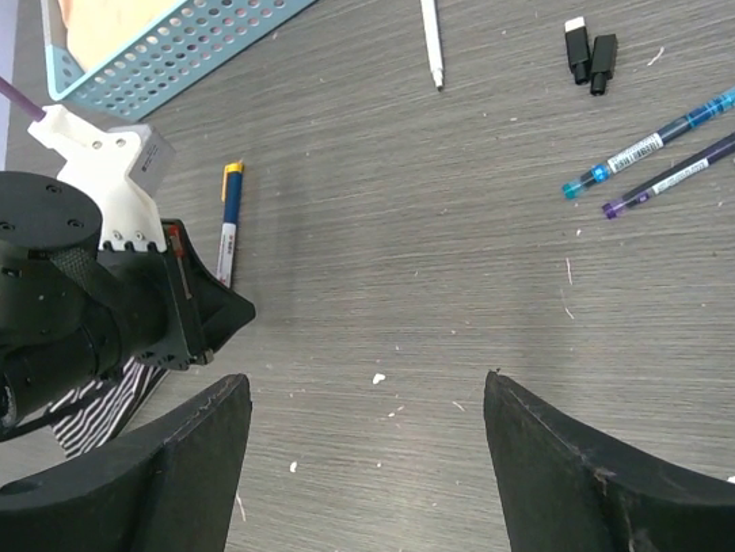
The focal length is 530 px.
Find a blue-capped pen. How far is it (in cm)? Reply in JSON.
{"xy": [231, 193], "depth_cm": 47.2}
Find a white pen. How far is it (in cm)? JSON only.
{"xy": [438, 73], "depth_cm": 38.2}
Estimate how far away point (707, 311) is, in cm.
29.4
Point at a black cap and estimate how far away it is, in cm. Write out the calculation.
Position in the image: (604, 54)
Edge pixels: (600, 93), (606, 35)
Size in the image = sqrt((606 - 600)**2 + (93 - 35)**2) = 58 px
Physical size ~ 3.4 cm
Distance from the camera = focal length * physical size / size in the image = 530 * 3.4 / 58 = 31.1 cm
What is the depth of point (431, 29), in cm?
38.6
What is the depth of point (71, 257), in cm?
24.7
